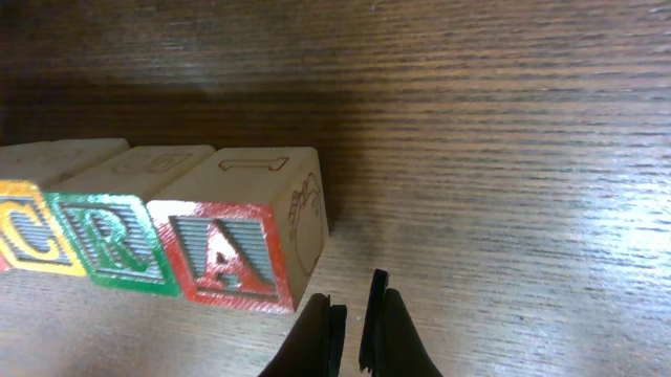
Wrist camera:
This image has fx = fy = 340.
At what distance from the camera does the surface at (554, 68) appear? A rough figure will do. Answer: 69 millimetres
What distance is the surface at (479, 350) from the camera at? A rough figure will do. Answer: 110 millimetres
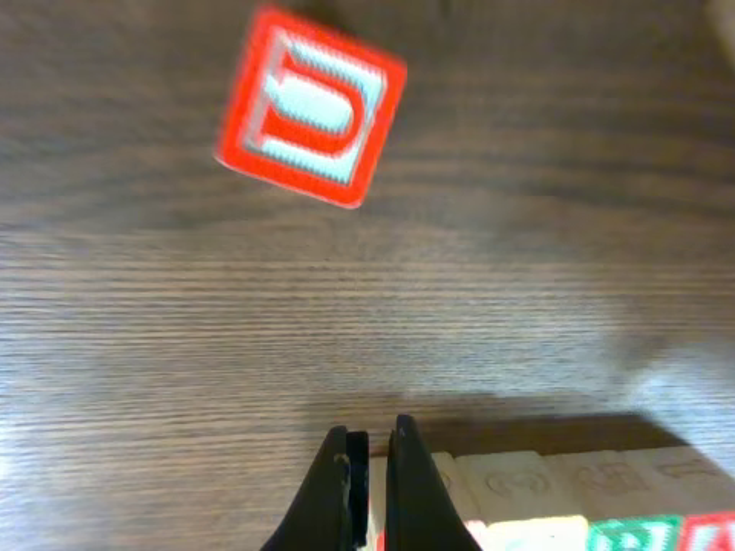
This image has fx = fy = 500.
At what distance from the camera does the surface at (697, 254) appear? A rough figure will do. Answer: 155 millimetres
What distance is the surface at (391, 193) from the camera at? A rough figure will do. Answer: 134 millimetres
